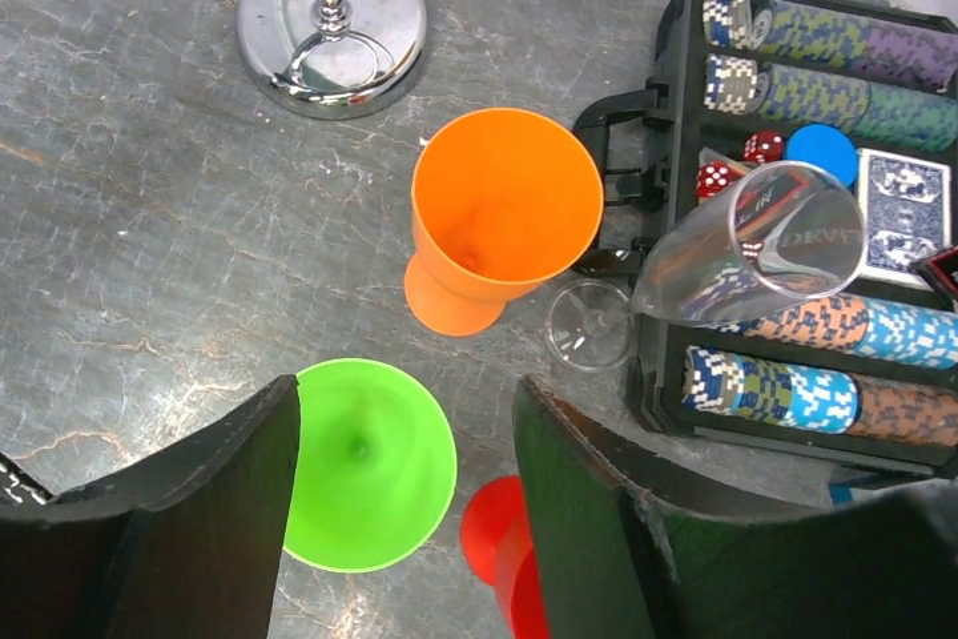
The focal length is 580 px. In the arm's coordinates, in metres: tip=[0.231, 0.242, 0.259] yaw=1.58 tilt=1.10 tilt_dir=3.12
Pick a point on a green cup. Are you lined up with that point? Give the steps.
Green cup: pixel (378, 458)
Where the gripper would land if lowered vertically: (391, 415)
Offset right in the picture ≈ -0.006 m
Offset up in the picture ≈ -0.023 m
Picture right, in the arm's axes = (cos(yaw), sin(yaw)) = (cos(1.58), sin(1.58)) = (-0.009, 1.000)
Picture up, in the arm's axes = (-sin(yaw), cos(yaw)) = (-1.000, -0.009)
Move = offset right × picture right + offset up × picture up = -0.006 × (-0.009, 1.000) + (-0.023) × (-1.000, -0.009) = (0.023, -0.006) m
New position = tip + move = (0.231, 0.242) + (0.023, -0.006) = (0.254, 0.236) m
Distance to move = √(0.023² + (-0.006)²) = 0.024 m
Lined up (within 0.02 m)? 0.024 ≥ 0.02, so no
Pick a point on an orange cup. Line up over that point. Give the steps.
Orange cup: pixel (507, 187)
Where the gripper would land if lowered vertically: (391, 415)
Offset right in the picture ≈ 0.062 m
Offset up in the picture ≈ 0.123 m
Picture right, in the arm's axes = (cos(yaw), sin(yaw)) = (cos(1.58), sin(1.58)) = (-0.009, 1.000)
Picture up, in the arm's axes = (-sin(yaw), cos(yaw)) = (-1.000, -0.009)
Move = offset right × picture right + offset up × picture up = 0.062 × (-0.009, 1.000) + 0.123 × (-1.000, -0.009) = (-0.124, 0.061) m
New position = tip + move = (0.231, 0.242) + (-0.124, 0.061) = (0.107, 0.303) m
Distance to move = √((-0.124)² + 0.061²) = 0.138 m
Lined up before the move (within 0.02 m)? 0.138 ≥ 0.02, so no
